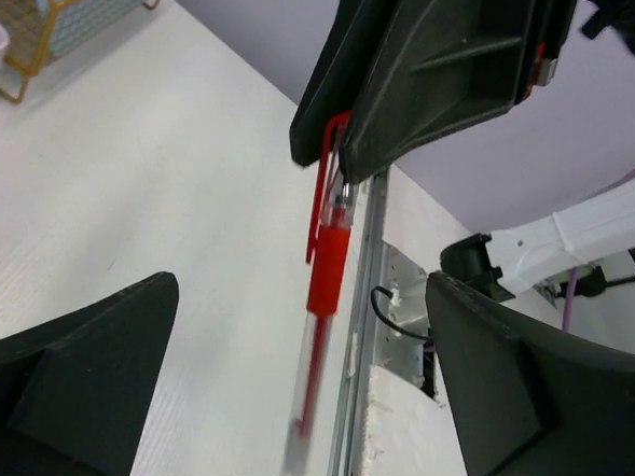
Where along the depth axis is pixel (x=57, y=437), counting from the camera? Round it.
Answer: Approximately 8cm
Length of the straight line joining the red pen at (x=327, y=268) and pixel (x=57, y=437)? Round it.
Answer: Approximately 8cm
Which is nearest the camera out of the red pen at (x=327, y=268) and pixel (x=469, y=308)?
Answer: Pixel (x=469, y=308)
Pixel (x=202, y=29) is how far from pixel (x=469, y=308)? Round it.
Answer: Approximately 61cm
What's the depth to pixel (x=535, y=408)? Round it.
Answer: Approximately 8cm
is pixel (x=527, y=85) more distant from the lens than pixel (x=558, y=388)
Answer: Yes
which one closer to camera, pixel (x=351, y=168) or pixel (x=202, y=29)?
Answer: Pixel (x=351, y=168)
